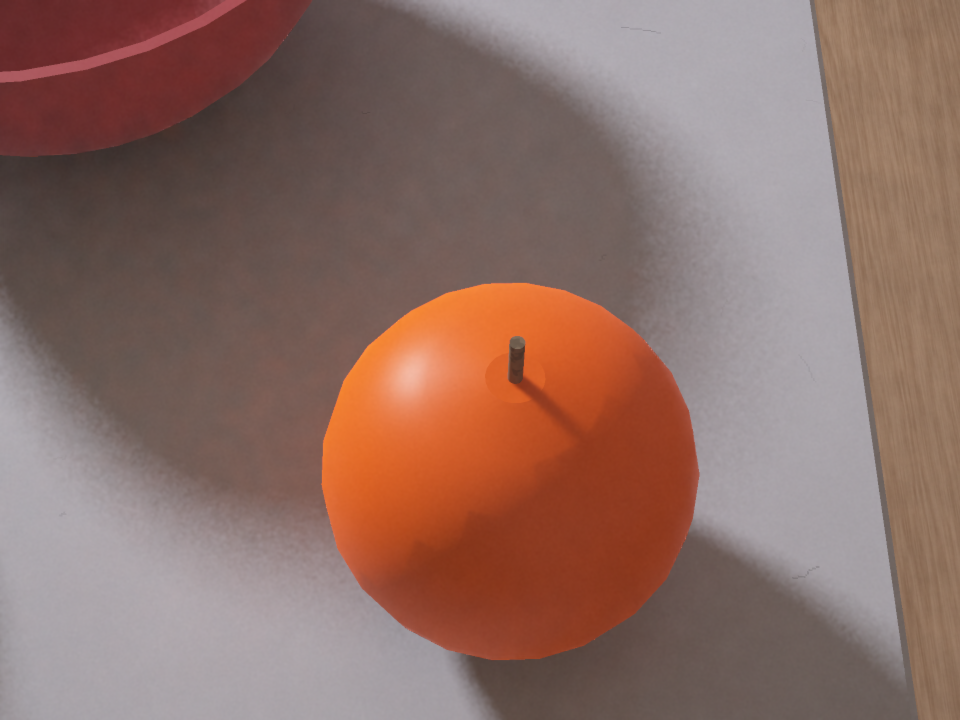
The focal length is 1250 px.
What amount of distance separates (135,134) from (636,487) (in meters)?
0.148

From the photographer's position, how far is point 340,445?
0.212m

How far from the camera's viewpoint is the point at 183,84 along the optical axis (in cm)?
26.7

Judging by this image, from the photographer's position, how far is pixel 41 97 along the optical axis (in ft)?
0.826

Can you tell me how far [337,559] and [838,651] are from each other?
3.95 inches

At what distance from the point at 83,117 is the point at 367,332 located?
0.076 metres

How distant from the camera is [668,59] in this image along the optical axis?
1.085 ft

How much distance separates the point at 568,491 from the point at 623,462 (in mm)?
11

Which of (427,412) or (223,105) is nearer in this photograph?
(427,412)

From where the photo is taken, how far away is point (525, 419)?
19.8 centimetres

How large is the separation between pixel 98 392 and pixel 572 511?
0.125m

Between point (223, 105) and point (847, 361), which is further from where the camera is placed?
point (223, 105)

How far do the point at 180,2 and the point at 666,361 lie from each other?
6.51 inches

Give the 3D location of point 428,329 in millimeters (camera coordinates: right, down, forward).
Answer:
(-9, -5, 212)

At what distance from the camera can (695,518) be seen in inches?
10.15

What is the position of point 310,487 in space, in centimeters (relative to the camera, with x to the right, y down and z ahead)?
(-3.5, 2.7, 26.1)

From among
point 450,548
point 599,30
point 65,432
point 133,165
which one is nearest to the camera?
point 450,548

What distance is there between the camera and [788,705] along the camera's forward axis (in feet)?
0.776

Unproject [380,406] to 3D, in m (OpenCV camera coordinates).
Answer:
(-0.016, 0.008, 0.206)

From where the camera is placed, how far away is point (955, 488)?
1265 mm

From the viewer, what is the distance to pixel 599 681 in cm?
23.9

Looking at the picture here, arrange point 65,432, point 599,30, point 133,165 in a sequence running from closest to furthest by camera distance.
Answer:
point 65,432, point 133,165, point 599,30
